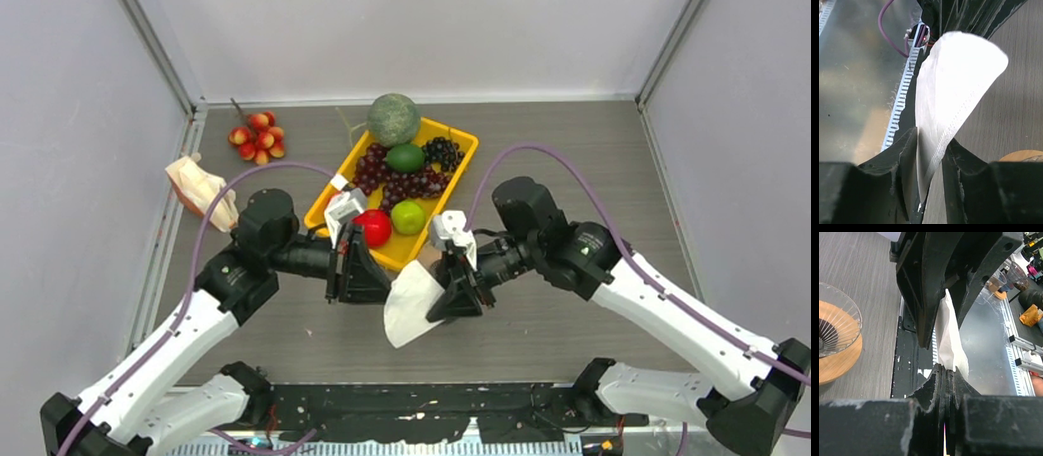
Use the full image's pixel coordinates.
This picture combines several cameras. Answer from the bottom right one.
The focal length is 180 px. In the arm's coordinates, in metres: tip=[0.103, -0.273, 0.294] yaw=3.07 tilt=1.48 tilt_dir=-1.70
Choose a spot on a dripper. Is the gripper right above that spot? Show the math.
Dripper: at (828, 323)
Going straight down, the gripper lands at: (945, 367)
Error right in the picture ≈ -0.101 m
Error up in the picture ≈ 0.092 m
Picture right, in the arm's axes = (cos(yaw), sin(yaw)) = (cos(3.07), sin(3.07)) = (-0.997, 0.072)
Picture up, in the arm's axes = (-sin(yaw), cos(yaw)) = (-0.072, -0.997)
Move = error right × picture right + error up × picture up = -0.101 × (-0.997, 0.072) + 0.092 × (-0.072, -0.997) = (0.094, -0.099) m
Target = tip + move = (0.103, -0.273) + (0.094, -0.099) = (0.197, -0.372) m
Distance to move = √(0.094² + (-0.099)²) = 0.137 m
Lined up (within 0.02 m)? 0.137 ≥ 0.02, so no
